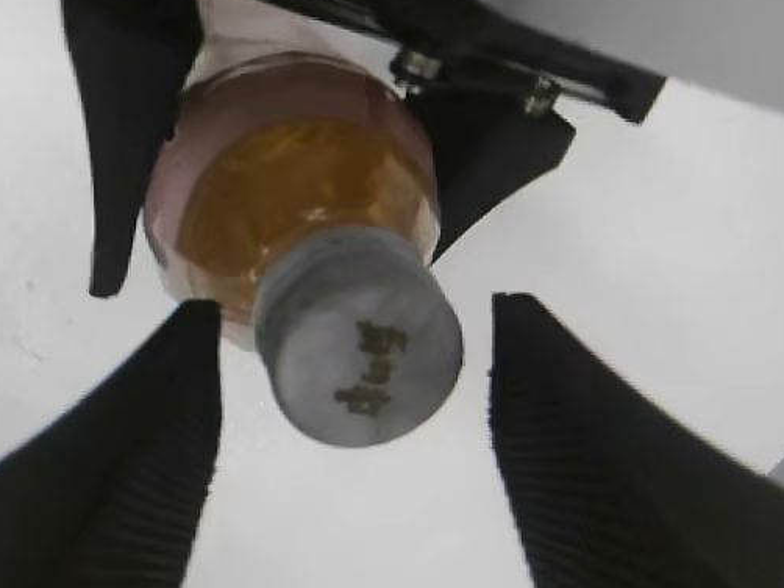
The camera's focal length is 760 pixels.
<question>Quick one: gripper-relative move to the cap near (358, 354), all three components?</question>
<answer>0.1 cm to the left / 1.0 cm up / 1.2 cm back</answer>
